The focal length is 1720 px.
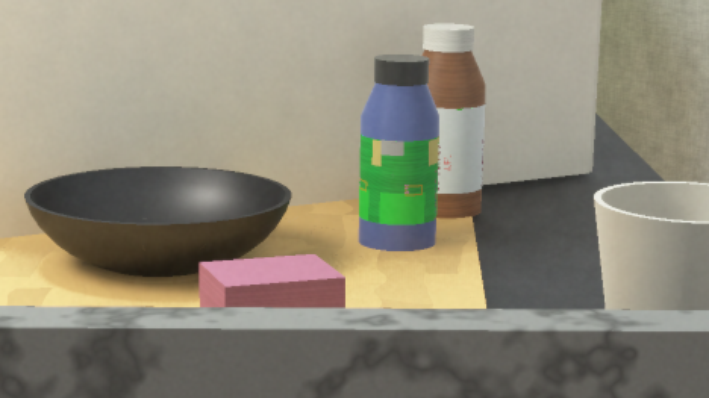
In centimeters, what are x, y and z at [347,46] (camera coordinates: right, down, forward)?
(-0.4, -9.2, 104.2)

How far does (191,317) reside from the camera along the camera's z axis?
1.511ft

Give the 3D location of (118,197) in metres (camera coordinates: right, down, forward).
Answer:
(-0.131, -0.001, 0.957)

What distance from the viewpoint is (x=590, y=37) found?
1.134 metres

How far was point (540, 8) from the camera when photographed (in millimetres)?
1109

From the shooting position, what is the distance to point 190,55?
3.248ft

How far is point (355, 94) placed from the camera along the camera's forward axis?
1.051 metres

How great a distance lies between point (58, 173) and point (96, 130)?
32 mm

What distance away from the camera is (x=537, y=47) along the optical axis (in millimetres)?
1114

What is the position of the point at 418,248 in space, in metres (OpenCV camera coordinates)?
(0.035, 0.027, 0.945)

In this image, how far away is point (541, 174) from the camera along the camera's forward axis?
3.730 ft

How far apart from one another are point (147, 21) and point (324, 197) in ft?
0.531

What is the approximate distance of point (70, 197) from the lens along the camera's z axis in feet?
3.077

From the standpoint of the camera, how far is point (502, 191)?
1.108 meters

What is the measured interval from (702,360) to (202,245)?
42.7 cm
